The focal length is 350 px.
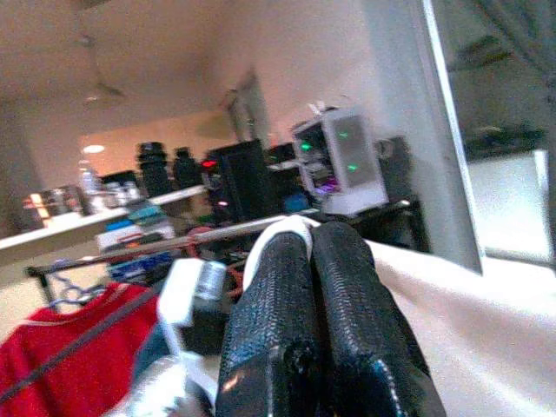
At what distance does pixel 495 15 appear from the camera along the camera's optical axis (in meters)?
1.169

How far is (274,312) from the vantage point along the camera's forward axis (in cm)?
6.0

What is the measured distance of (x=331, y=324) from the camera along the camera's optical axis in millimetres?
63

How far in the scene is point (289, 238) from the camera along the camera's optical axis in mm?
86

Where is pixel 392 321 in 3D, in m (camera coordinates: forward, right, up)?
(0.061, 0.020, -0.020)

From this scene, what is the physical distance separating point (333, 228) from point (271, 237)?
0.056 feet

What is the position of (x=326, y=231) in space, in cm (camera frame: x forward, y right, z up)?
(9.3, 1.3, -0.7)

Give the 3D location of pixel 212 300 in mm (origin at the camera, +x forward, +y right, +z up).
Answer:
(190, -35, -51)

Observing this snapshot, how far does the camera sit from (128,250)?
771mm

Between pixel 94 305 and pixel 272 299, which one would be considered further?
pixel 94 305

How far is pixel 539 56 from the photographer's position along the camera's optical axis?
3.583 ft

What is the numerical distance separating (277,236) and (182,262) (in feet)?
0.465

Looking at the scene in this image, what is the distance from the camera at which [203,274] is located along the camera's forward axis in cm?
20.0

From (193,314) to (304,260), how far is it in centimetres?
12.8

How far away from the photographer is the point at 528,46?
111.1cm

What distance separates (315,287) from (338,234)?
0.058 feet

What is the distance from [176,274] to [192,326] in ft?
0.107

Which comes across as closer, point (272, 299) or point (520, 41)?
point (272, 299)

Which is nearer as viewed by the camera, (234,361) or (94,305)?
(234,361)

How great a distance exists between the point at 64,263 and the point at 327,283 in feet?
3.266

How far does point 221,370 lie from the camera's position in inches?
2.42
